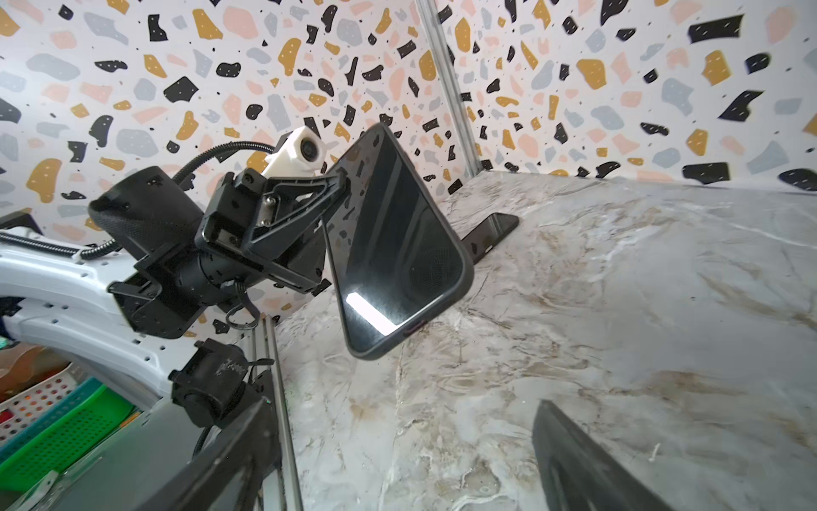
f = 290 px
Tell me whether the jaws would still fall short of the case at x=464, y=265 once pushed 2 centimeters along their axis. Write 1 for yes and 0 for no. -> 1
Q: in the gripper's own frame, how should the end effector translate to align with the case at x=464, y=265, in centimetres? -> right by 3, then up by 3
Compute the depth of the phone at x=398, y=239 in camera coordinates. Use centimetres. Number only. -> 15
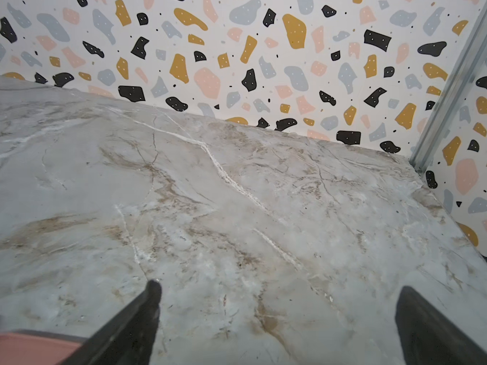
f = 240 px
Tell me whether the jaws would still fall short of the pink case at x=13, y=355 once pushed 4.1 centimeters along their axis. Write 1 for yes and 0 for no. -> 0
Q: in the gripper's own frame, how should the end effector translate to align with the pink case at x=13, y=355, in centimetres? -> left by 17, then down by 9
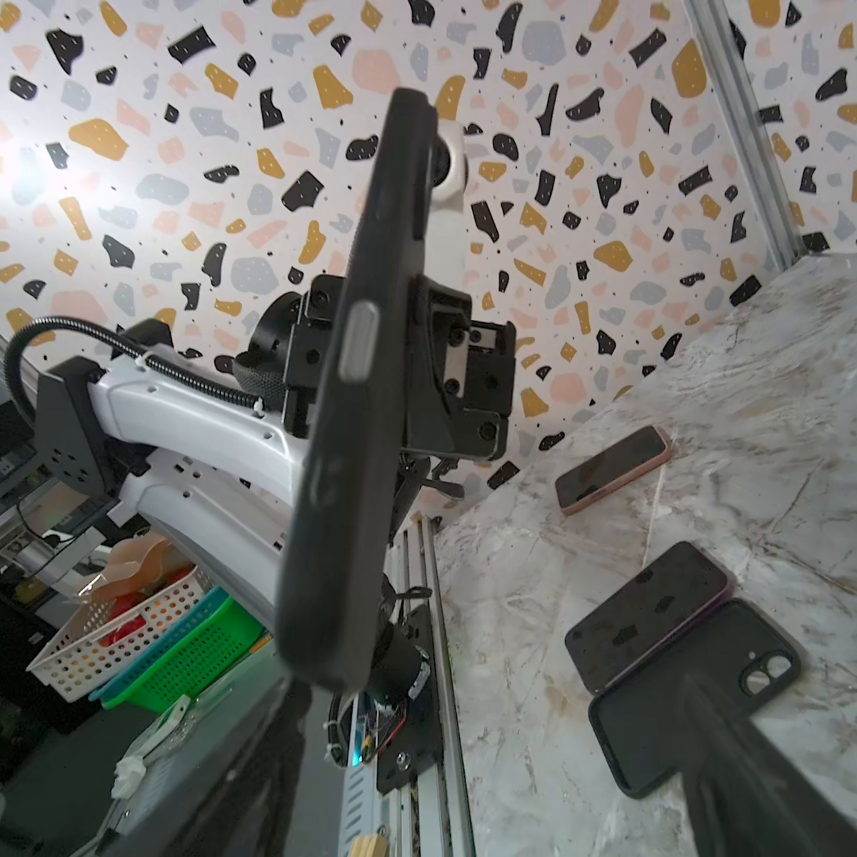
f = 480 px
Q: in the gripper's own frame, how should the end effector translate to align with the black phone case at x=336, y=482, in centimetres? -> left by 2, then up by 5
